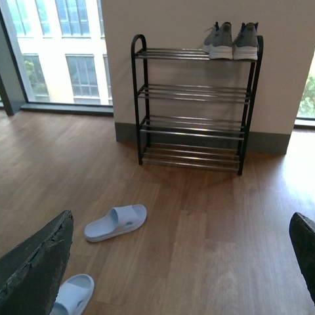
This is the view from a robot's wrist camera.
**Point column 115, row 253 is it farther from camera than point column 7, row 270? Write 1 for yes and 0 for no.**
1

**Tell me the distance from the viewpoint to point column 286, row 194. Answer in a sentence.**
From the viewpoint of this photo, point column 286, row 194 is 105 cm away.

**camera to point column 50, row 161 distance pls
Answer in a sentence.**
By my estimate, point column 50, row 161 is 127 cm from the camera.

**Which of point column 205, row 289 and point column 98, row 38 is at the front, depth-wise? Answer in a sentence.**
Between point column 205, row 289 and point column 98, row 38, the one more in the foreground is point column 205, row 289.

